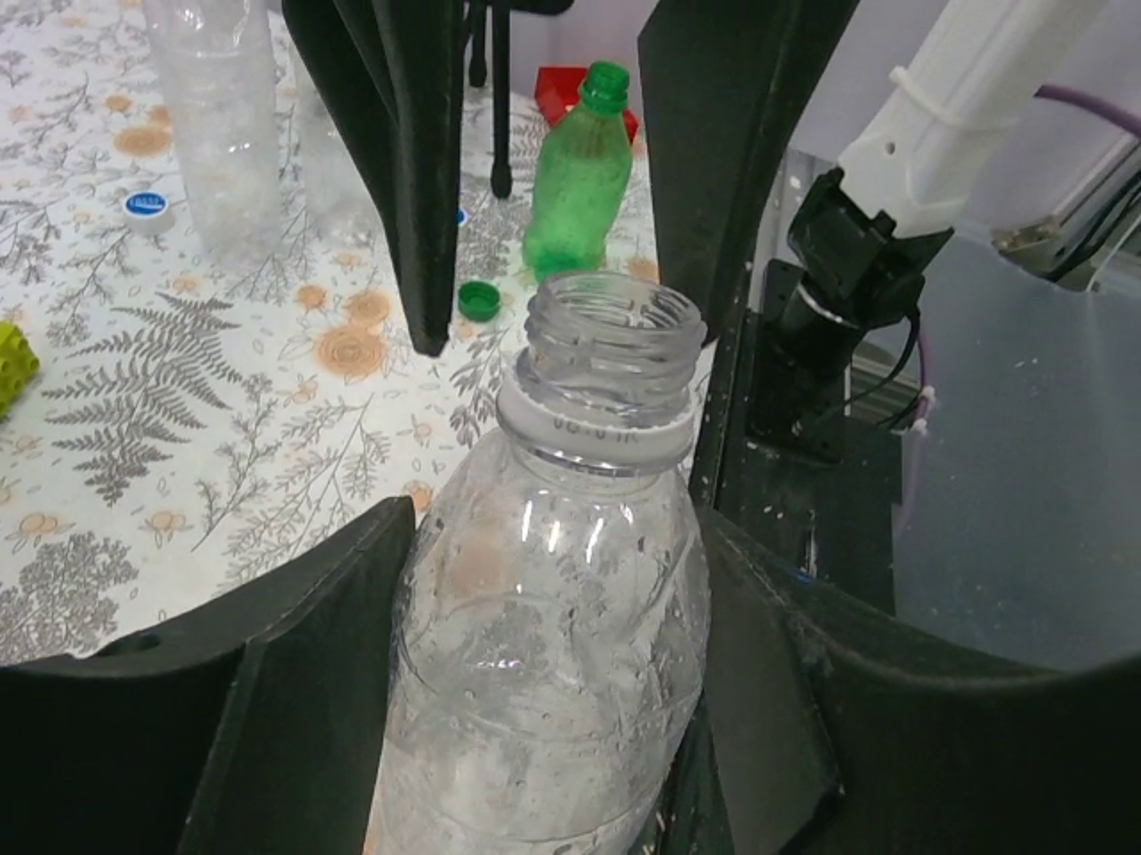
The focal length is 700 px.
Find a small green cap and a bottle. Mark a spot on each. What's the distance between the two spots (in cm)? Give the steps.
Small green cap: at (608, 81), depth ≈ 41.7 cm
Bottle: at (553, 597), depth ≈ 10.6 cm
Offset across the image ≈ 23.9 cm
Depth offset = 41.7 − 10.6 = 31.1 cm
Distance = √(offset across the image² + depth offset²) = √(23.9² + 31.1²) = 39.2 cm
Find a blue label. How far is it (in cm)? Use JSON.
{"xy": [139, 203], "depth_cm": 47.6}
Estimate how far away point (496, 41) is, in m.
0.503
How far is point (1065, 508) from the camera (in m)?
0.508
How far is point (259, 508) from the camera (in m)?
0.380
